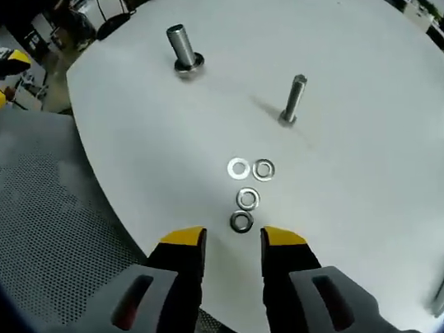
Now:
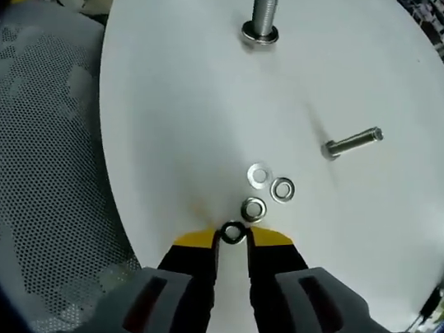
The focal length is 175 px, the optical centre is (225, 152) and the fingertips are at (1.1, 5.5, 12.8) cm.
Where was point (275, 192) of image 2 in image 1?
[258, 174]
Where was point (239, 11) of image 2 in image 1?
[167, 54]
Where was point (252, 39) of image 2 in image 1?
[186, 72]
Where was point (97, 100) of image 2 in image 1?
[92, 177]
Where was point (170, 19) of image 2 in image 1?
[119, 85]
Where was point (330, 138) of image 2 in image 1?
[281, 109]
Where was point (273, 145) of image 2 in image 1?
[236, 140]
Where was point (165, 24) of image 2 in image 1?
[118, 91]
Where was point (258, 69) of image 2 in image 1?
[199, 91]
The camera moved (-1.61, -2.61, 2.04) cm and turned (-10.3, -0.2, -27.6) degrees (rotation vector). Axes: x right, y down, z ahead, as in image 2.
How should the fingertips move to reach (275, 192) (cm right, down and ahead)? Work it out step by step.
Match in image 1: (258, 174)
Lens distortion: small
With the camera's turn undone = (258, 174) rotated by (10.3, 0.2, 27.6) degrees = (252, 156)
Disparity in y = 156 - 192 = -36 px
Pixels from centre = 156 - 152 = 4 px
Depth = (focal length · move down - pixels from centre · move ahead) / disparity = (175 · (-2.61) - 4 · 2.04) / (-36) = (-456.75 - 8.16) / (-36) = -464.91 / (-36) = 12.9 cm
Right of the camera ≈ 3.9 cm
Down from the camera ≈ 3.1 cm
Offset = (right, down, depth) - fingertips = (3.9, 3.1, 12.9) - (1.1, 5.5, 12.8) = (2.8, -2.4, 0.1) cm
Between the fingers? no
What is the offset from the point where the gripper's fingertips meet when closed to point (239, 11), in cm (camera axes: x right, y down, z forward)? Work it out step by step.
Match in image 1: (167, 54)
Lens distortion: too large to triangulate
Depth ≈ 16.2 cm
Right of the camera ≈ 1.7 cm
Down from the camera ≈ -17.3 cm
Offset = (right, down, depth) - fingertips = (1.7, -17.3, 16.2) - (1.1, 5.5, 12.8) = (0.6, -22.8, 3.4) cm
Between the fingers? no
